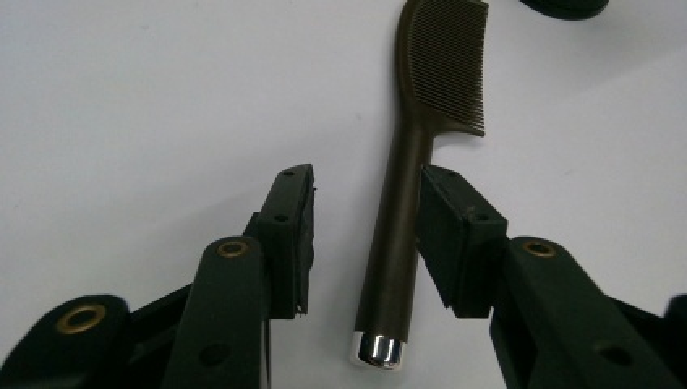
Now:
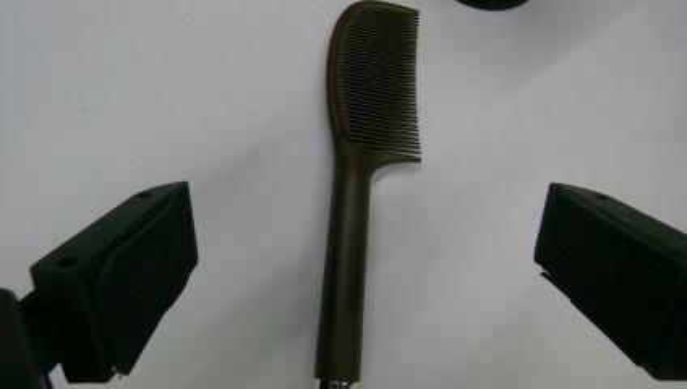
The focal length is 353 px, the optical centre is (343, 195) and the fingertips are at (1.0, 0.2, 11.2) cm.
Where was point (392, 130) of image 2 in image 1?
[458, 101]
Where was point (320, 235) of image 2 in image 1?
[372, 188]
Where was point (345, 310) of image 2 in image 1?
[399, 260]
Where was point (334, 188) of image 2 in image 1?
[396, 140]
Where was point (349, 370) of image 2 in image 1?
[396, 326]
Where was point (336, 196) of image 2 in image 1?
[397, 148]
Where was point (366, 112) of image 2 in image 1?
[433, 79]
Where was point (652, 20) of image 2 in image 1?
out of view
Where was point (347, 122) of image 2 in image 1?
[414, 84]
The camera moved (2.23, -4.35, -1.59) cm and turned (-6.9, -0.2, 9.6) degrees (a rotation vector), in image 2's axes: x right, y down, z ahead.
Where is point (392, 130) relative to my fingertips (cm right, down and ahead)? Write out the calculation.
Match in image 1: (458, 101)
Lens distortion: small
Corrected for the turn = (458, 101) rotated by (6.9, 0.2, -9.6) degrees = (443, 35)
Shift in y = 35 - 130 = -95 px
Pixels from centre = 35 - 195 = -160 px
Depth = (focal length * move down - pixels from centre * move ahead) / shift = (353 * (-4.35) - (-160) * (-1.59)) / (-95) = (-1535.55 - 254.4) / (-95) = -1789.95 / (-95) = 18.8 cm
Right of the camera = (x - centre x) * depth / focal length = (392 - 343) * 18.8 / 353 = 2.6 cm
Down from the camera = (y - centre y) * depth / focal length = (130 - 195) * 18.8 / 353 = -3.5 cm
Offset = (right, down, depth) - fingertips = (2.6, -3.5, 18.8) - (1.0, 0.2, 11.2) = (1.6, -3.7, 7.6) cm
Between the fingers? no
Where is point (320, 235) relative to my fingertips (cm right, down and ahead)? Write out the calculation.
Match in image 1: (372, 188)
Lens distortion: small
Corrected for the turn = (372, 188) rotated by (6.9, 0.2, -9.6) degrees = (368, 140)
Shift in y = 140 - 235 = -95 px
Pixels from centre = 140 - 195 = -55 px
Depth = (focal length * move down - pixels from centre * move ahead) / shift = (353 * (-4.35) - (-55) * (-1.59)) / (-95) = (-1535.55 - 87.45) / (-95) = -1623 / (-95) = 17.1 cm
Right of the camera = (x - centre x) * depth / focal length = (320 - 343) * 17.1 / 353 = -1.1 cm
Down from the camera = (y - centre y) * depth / focal length = (235 - 195) * 17.1 / 353 = 1.9 cm
Offset = (right, down, depth) - fingertips = (-1.1, 1.9, 17.1) - (1.0, 0.2, 11.2) = (-2.1, 1.7, 5.9) cm
Between the fingers? no
